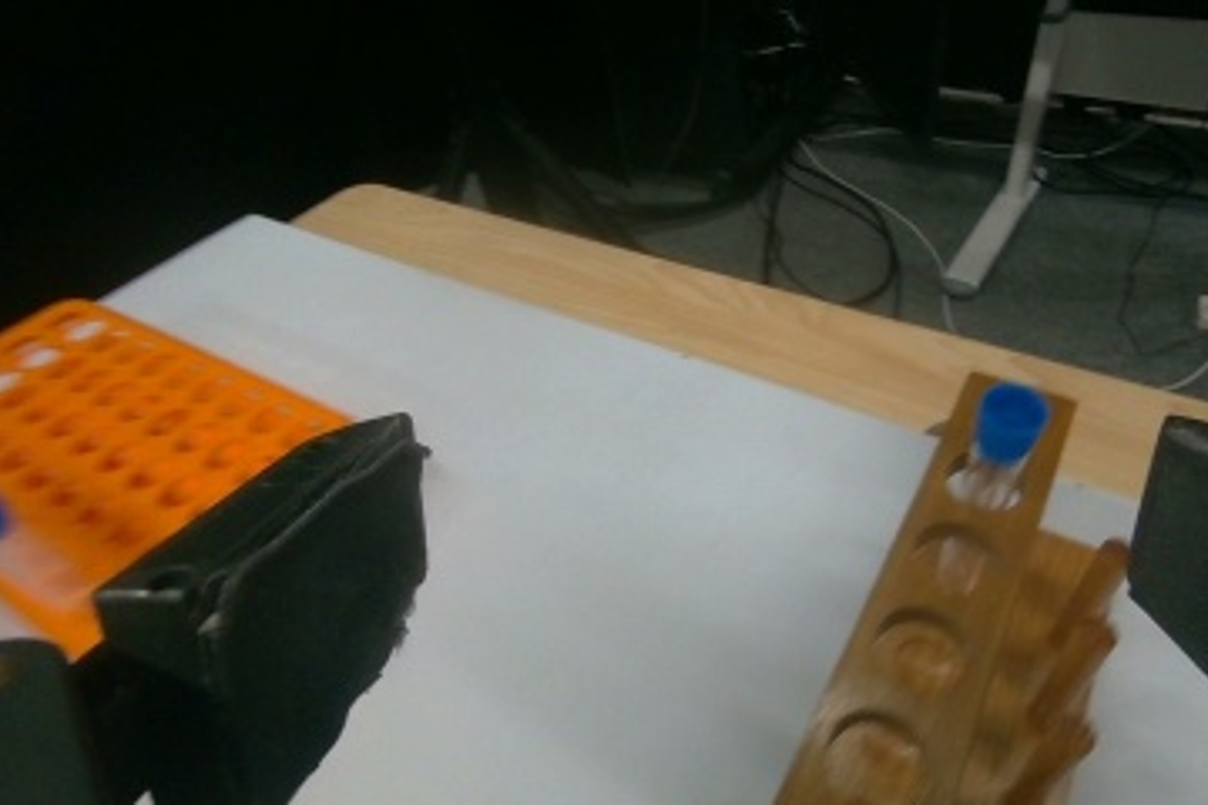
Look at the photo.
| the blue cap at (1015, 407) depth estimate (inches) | 7 |
